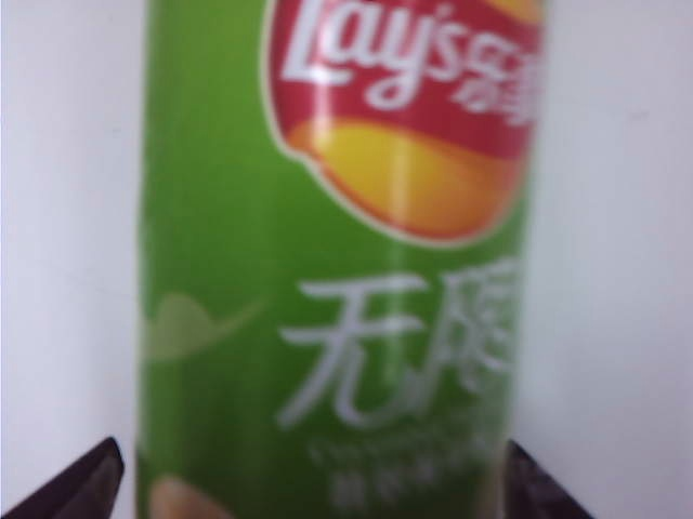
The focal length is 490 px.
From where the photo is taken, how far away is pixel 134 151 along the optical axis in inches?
5.12

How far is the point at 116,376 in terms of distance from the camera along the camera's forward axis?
13.7cm

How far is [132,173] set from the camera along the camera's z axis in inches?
5.15

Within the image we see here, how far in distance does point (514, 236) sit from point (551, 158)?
19mm

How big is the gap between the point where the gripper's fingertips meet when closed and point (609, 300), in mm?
75

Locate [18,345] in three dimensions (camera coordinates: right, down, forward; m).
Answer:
(-0.097, 0.024, 0.142)

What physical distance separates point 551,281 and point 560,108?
1.54 inches

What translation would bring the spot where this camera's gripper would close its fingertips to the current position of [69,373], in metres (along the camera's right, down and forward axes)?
(-0.072, -0.006, 0.045)

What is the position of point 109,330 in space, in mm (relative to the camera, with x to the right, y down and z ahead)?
(-68, 19, 136)

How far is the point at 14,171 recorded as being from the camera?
0.14 m

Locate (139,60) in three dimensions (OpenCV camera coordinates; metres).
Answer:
(-0.056, -0.052, 0.128)

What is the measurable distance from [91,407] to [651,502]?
14.6 centimetres

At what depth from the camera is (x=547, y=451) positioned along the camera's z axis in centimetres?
11.7

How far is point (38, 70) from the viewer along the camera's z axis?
0.438 feet

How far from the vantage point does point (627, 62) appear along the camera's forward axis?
0.11 metres

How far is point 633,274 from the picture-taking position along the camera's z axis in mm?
111

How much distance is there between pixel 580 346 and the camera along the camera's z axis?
4.48 inches

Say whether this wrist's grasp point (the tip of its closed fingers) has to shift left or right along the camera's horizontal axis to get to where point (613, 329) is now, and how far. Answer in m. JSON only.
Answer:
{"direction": "right", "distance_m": 0.068}

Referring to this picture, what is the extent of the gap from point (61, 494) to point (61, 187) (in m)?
0.09

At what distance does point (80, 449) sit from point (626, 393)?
0.477ft

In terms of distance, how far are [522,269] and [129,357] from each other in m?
0.11
